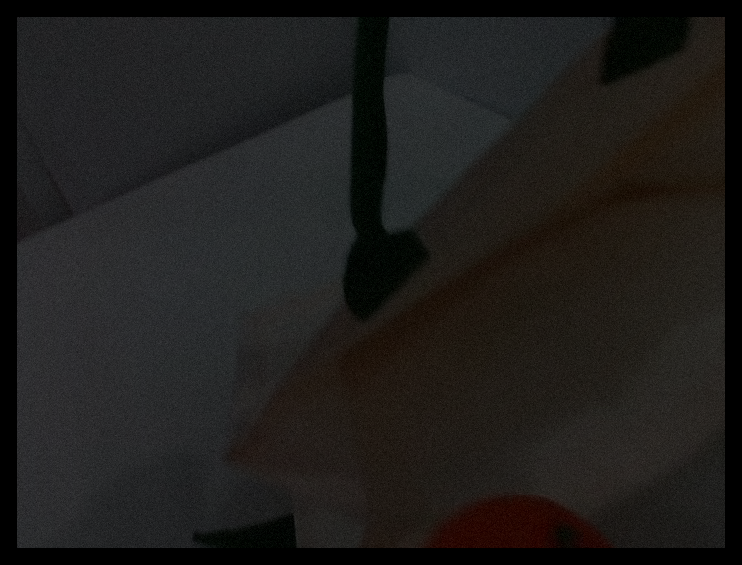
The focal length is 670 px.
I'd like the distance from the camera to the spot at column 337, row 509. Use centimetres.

Roughly 37.1 cm from the viewpoint.

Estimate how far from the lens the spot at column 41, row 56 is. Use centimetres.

Roughly 66.6 cm.

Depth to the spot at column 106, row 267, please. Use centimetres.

Looks like 63.9 cm.

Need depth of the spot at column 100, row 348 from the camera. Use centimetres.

54.5 cm.

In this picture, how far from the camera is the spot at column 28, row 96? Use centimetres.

67.6 cm from the camera.

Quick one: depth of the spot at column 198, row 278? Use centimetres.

Approximately 58.9 cm.

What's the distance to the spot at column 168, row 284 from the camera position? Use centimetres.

59.3 cm, roughly.

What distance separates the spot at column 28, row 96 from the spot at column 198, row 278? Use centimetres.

About 27.9 cm.

